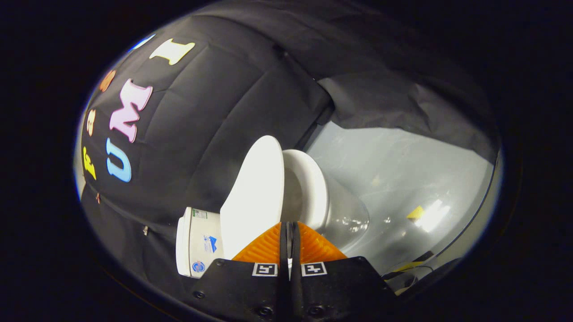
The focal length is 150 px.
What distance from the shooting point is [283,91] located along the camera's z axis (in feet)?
2.12

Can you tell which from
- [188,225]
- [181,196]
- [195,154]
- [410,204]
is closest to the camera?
[410,204]

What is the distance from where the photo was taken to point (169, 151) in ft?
1.87

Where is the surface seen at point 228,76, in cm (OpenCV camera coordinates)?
(-28.5, -47.8, 50.5)

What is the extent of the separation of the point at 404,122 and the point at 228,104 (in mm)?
764

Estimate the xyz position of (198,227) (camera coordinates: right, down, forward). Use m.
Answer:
(-0.341, 0.259, 0.424)

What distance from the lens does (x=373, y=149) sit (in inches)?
19.58

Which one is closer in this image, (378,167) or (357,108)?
(378,167)

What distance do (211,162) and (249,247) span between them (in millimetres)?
743

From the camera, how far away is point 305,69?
1.995 ft

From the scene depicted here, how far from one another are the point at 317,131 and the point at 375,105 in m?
0.35

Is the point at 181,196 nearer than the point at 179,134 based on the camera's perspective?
No

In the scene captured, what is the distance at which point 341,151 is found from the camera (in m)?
0.60

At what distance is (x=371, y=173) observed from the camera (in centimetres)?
46.6

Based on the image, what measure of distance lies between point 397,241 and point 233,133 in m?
0.84

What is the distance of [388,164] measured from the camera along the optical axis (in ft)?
1.41

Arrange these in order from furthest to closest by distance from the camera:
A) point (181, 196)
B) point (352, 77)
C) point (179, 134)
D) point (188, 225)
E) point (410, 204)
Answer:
1. point (181, 196)
2. point (179, 134)
3. point (352, 77)
4. point (188, 225)
5. point (410, 204)

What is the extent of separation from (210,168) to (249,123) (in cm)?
35.4

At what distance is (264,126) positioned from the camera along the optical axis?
2.358ft

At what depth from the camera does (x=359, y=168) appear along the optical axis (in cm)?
51.0

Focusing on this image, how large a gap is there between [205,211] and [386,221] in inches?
26.75

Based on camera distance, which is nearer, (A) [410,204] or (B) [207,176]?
(A) [410,204]

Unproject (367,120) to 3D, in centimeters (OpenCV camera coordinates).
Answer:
(35.5, -24.9, 58.3)
